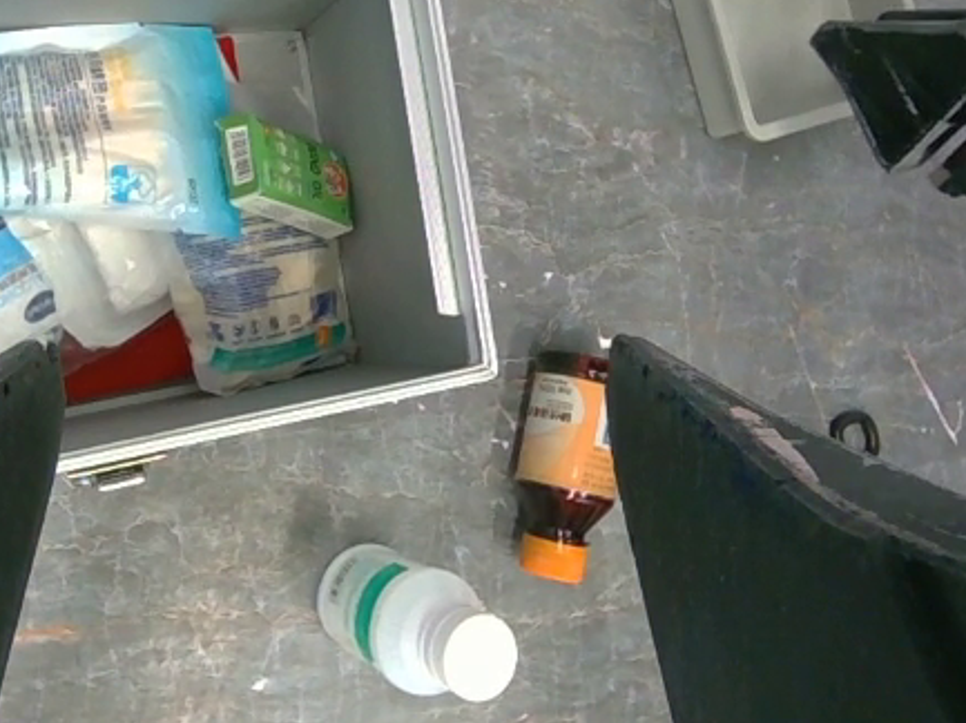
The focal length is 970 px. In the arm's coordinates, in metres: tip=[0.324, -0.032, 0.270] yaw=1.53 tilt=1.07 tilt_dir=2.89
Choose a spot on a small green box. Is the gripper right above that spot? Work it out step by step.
Small green box: pixel (284, 170)
Going straight down, the gripper lands at: (108, 372)
Gap right in the image ≈ 0.058 m
Gap up in the image ≈ 0.075 m
Image right, in the arm's axes = (cos(yaw), sin(yaw)) = (cos(1.53), sin(1.53)) = (0.041, 0.999)
Image up, in the arm's axes = (-sin(yaw), cos(yaw)) = (-0.999, 0.041)
Move = gap right × image right + gap up × image up = 0.058 × (0.041, 0.999) + 0.075 × (-0.999, 0.041) = (-0.073, 0.061) m
Target = tip + move = (0.324, -0.032) + (-0.073, 0.061) = (0.251, 0.029) m
Length of the move = √((-0.073)² + 0.061²) = 0.095 m
Lined up (within 0.02 m)? 0.095 ≥ 0.02, so no
